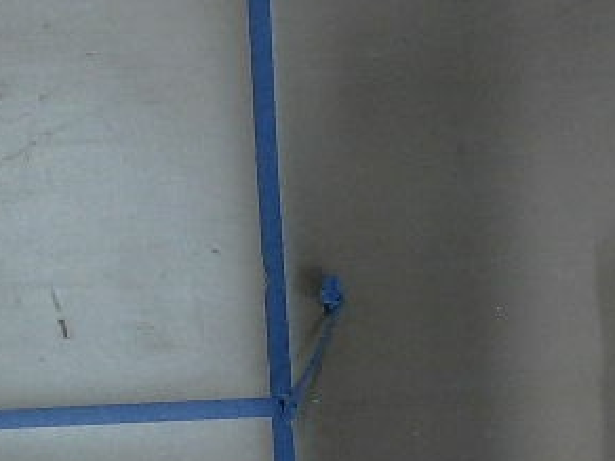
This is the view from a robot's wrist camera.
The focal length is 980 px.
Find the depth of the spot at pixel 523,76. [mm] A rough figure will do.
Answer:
446 millimeters
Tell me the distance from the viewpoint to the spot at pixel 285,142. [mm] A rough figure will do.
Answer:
447 millimeters
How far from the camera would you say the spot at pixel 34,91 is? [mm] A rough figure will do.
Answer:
435 millimeters
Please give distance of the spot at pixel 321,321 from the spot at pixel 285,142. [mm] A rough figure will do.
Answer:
87 millimeters
